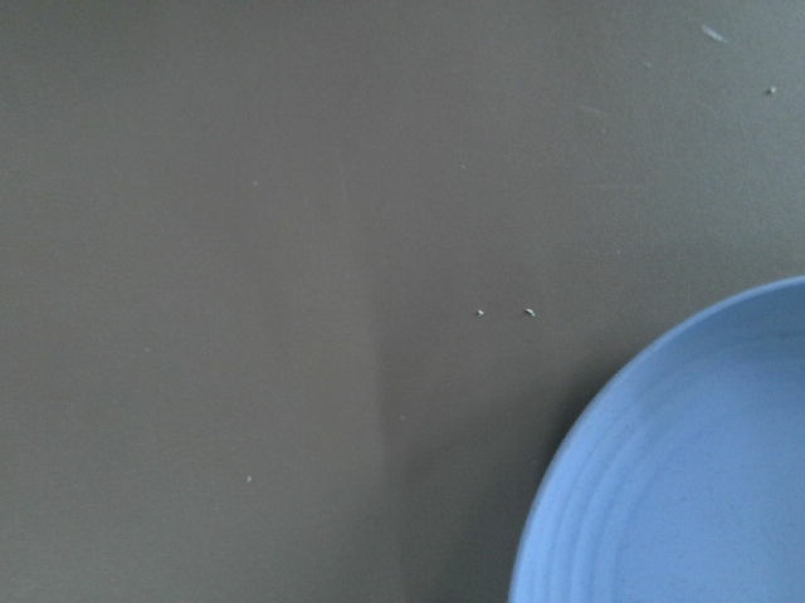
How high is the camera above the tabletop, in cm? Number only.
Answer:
20.1
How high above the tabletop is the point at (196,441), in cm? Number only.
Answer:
0.0
